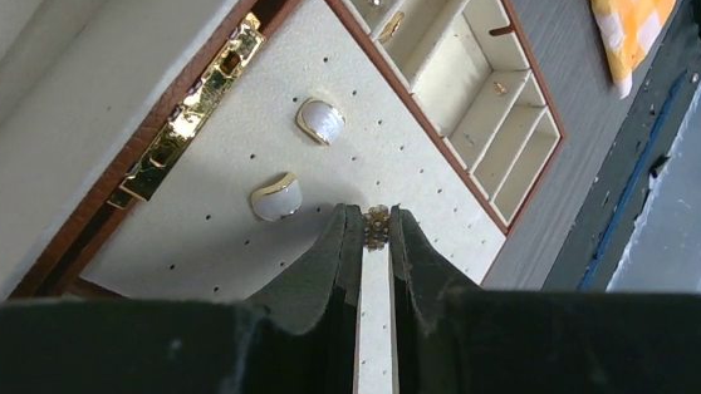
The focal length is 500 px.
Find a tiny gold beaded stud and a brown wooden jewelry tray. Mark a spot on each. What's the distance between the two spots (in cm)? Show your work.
Tiny gold beaded stud: pixel (377, 225), depth ≈ 15.1 cm
Brown wooden jewelry tray: pixel (415, 153), depth ≈ 17.0 cm
Gap across the image ≈ 2.5 cm
Depth gap = 17.0 - 15.1 = 1.9 cm
Distance = sqrt(gap across the image^2 + depth gap^2) = sqrt(2.5^2 + 1.9^2) = 3.1 cm
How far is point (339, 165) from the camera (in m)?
0.148
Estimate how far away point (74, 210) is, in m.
0.068
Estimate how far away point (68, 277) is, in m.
0.102
